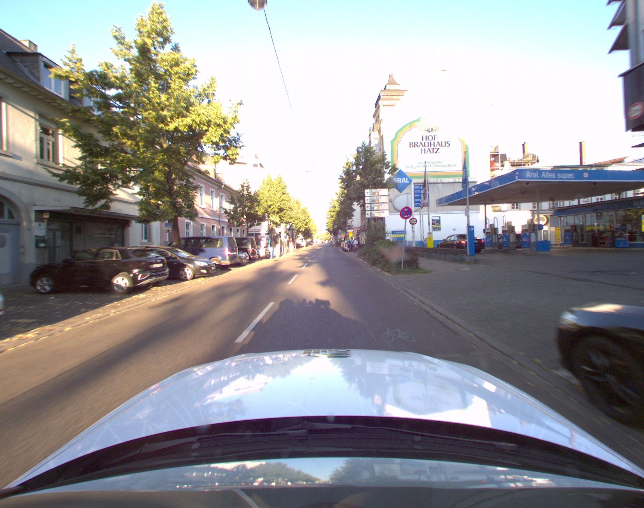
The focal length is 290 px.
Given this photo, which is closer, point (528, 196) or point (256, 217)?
point (528, 196)

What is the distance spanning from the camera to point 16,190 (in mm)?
11746

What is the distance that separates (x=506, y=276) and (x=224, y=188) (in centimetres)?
3232

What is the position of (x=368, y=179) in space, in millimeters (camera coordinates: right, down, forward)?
(4123, -6562, 25695)

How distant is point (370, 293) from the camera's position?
27.1ft

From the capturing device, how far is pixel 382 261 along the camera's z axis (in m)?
15.7

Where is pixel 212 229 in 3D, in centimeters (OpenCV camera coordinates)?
(-1197, -264, 3196)

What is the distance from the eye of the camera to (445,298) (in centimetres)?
721

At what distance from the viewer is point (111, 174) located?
1246 centimetres

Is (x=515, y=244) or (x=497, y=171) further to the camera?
(x=497, y=171)

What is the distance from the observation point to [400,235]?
34.9 m

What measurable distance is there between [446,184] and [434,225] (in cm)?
509

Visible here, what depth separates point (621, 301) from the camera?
100.0 inches

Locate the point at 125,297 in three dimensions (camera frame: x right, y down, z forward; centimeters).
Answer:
(-577, 126, 871)

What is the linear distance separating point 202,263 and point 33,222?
729 centimetres

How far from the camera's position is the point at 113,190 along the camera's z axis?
12.5m

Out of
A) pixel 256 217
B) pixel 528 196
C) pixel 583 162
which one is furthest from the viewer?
pixel 583 162

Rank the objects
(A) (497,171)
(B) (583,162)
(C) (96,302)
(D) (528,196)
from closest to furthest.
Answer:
(C) (96,302), (D) (528,196), (A) (497,171), (B) (583,162)

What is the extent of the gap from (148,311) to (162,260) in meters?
3.80

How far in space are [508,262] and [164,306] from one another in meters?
14.0

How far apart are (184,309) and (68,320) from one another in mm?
2269

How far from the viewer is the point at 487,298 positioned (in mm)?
7040
